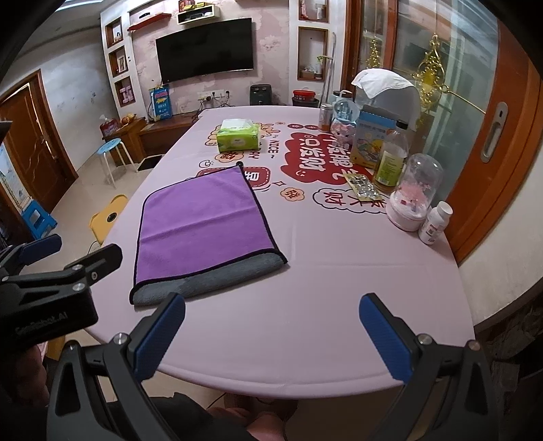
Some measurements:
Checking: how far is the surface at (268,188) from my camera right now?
Roughly 0.522 meters from the viewpoint.
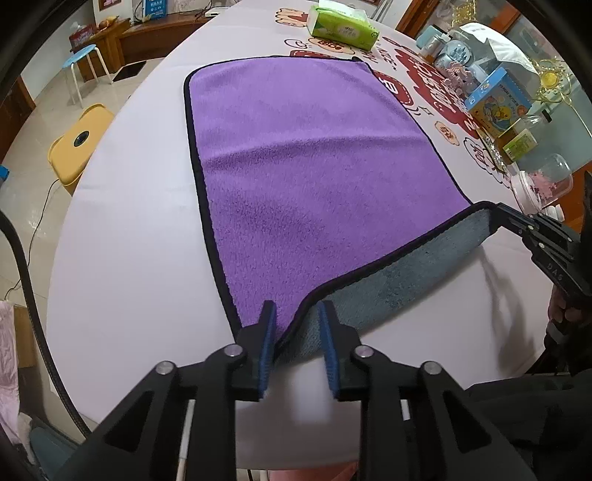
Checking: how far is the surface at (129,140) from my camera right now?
Roughly 0.162 meters from the viewpoint.
